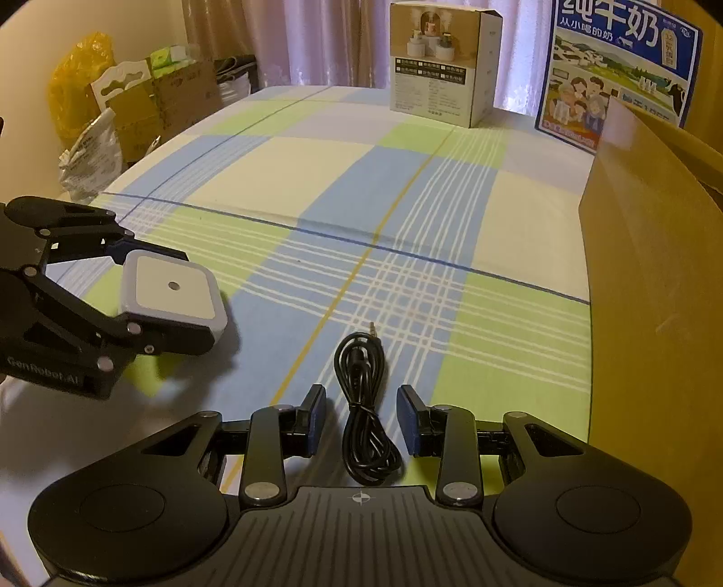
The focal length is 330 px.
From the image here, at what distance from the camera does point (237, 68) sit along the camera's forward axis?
111.2 centimetres

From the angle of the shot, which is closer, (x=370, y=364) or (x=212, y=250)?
(x=370, y=364)

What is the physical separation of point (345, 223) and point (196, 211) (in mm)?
157

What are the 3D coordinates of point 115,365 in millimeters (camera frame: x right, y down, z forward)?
(-101, 22, 112)

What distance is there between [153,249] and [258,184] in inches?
6.65

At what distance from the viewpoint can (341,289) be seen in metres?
0.224

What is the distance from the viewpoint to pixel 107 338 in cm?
11.4

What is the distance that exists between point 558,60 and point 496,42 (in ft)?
0.320

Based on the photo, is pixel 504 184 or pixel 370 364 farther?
pixel 504 184

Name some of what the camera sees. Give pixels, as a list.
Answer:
- black cable (363,406)

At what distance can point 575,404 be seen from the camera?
16.2cm

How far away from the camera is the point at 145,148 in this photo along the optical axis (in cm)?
90.9

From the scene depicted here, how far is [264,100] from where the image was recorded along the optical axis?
541mm

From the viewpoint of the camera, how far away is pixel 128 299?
14.0 cm

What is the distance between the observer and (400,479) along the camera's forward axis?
0.133m

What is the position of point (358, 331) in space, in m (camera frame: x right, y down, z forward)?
(-0.001, 0.011, 0.202)

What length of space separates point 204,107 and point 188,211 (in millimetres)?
1118

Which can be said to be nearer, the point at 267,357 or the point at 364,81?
the point at 267,357
